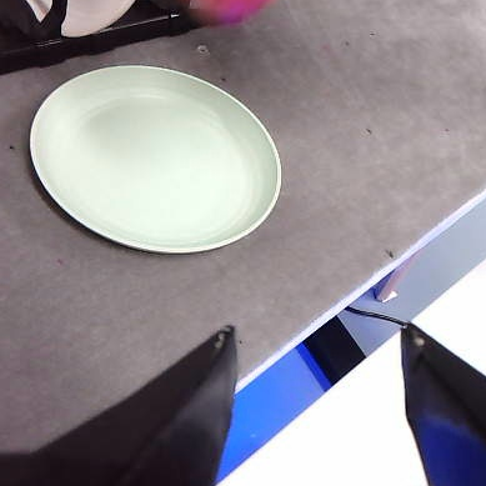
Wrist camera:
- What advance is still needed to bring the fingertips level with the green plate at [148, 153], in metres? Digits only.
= 0.365
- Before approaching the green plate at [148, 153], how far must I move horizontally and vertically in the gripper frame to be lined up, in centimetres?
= left 14.7, down 3.8
